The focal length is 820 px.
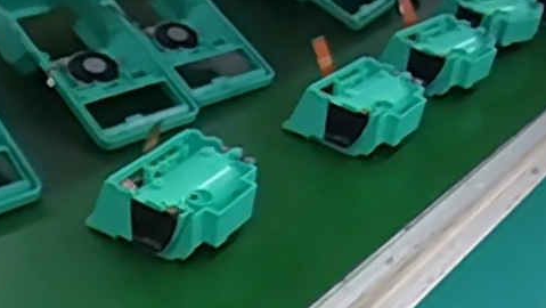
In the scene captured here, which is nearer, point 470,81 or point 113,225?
point 113,225

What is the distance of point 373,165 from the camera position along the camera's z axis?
56.2 cm

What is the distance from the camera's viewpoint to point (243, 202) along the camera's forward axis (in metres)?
0.449

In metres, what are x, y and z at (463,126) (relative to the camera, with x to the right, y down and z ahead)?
(0.150, -0.022, 0.644)

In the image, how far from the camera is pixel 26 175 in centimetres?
48.3

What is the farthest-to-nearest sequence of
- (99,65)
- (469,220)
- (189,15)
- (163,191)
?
(189,15) → (99,65) → (469,220) → (163,191)

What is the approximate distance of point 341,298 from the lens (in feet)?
1.421

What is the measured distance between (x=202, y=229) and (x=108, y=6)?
0.865 ft

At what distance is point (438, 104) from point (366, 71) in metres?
0.077

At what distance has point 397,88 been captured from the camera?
1.874ft

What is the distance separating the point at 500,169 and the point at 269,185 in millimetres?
159

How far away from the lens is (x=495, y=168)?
1.793 feet

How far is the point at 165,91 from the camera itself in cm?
59.5

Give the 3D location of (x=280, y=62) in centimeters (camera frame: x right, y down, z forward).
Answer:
(0.8, -8.9, 78.7)

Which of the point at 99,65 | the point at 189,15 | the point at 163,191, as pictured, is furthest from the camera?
the point at 189,15

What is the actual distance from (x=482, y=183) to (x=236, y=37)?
0.236 m

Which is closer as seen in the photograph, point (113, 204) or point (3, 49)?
point (113, 204)

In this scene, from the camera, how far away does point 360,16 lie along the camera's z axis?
76.0 cm

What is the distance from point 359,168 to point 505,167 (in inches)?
3.83

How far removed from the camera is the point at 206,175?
0.457 metres

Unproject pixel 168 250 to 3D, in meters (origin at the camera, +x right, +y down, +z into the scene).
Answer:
(-0.057, 0.052, 0.440)

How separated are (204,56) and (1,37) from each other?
0.154 metres

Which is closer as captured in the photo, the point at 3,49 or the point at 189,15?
the point at 3,49
